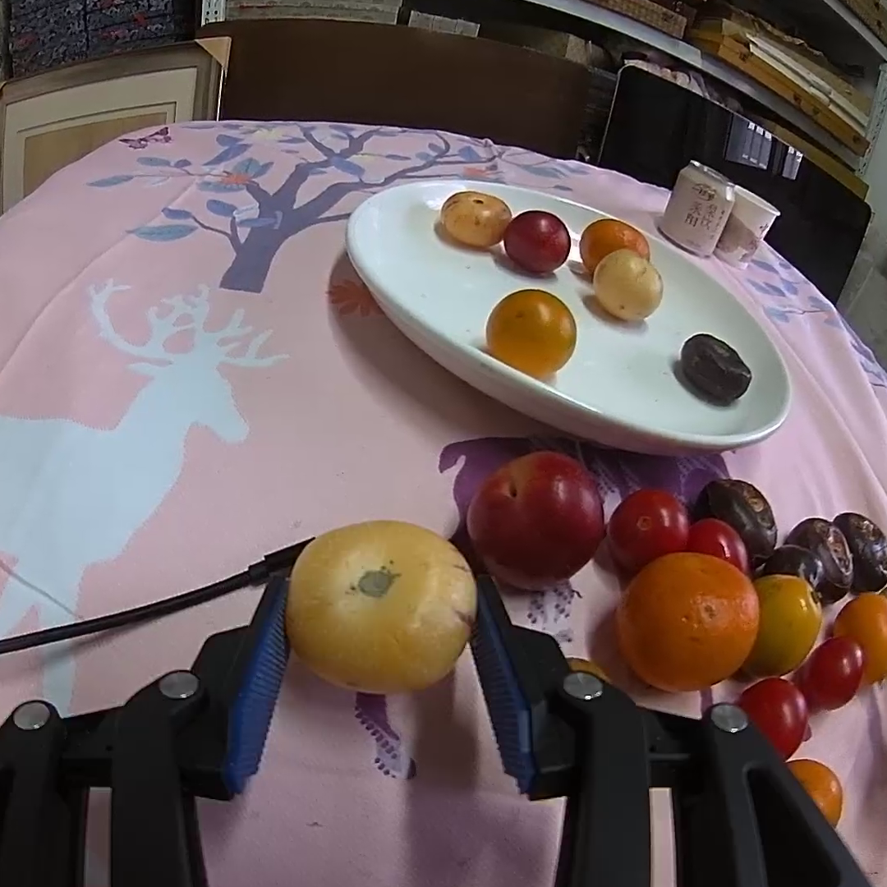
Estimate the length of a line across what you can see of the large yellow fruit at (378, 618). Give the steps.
Physical span: about 3.8 cm
Opposite edges: (369, 692), (392, 521)
Span in pixels = sqrt((392 - 369)^2 + (692 - 521)^2) = 173 px
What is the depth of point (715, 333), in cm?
26.3
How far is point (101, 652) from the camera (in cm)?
12.0
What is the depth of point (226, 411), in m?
0.18
